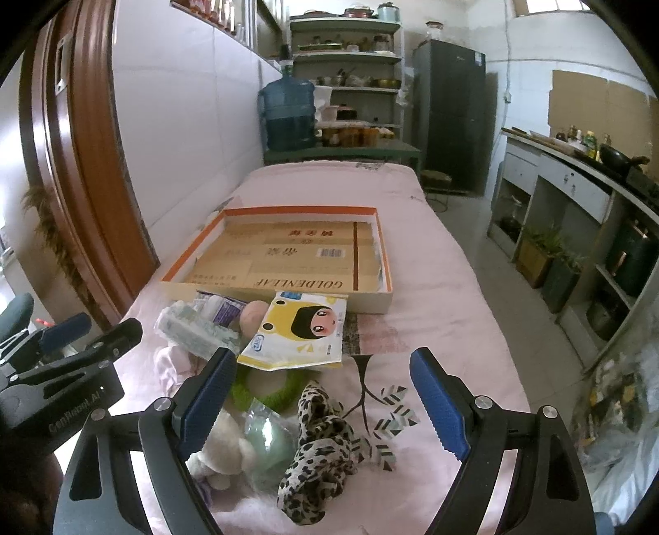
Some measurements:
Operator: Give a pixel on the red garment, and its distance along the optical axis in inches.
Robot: red garment not found
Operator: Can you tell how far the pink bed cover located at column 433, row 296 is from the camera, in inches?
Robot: 12.1
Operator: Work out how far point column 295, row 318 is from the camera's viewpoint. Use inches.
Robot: 8.9
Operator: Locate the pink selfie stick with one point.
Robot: no pink selfie stick in view
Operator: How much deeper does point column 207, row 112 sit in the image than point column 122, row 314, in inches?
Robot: 7.1
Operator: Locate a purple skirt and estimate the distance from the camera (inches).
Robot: not in view
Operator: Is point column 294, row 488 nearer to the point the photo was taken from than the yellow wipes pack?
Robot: yes
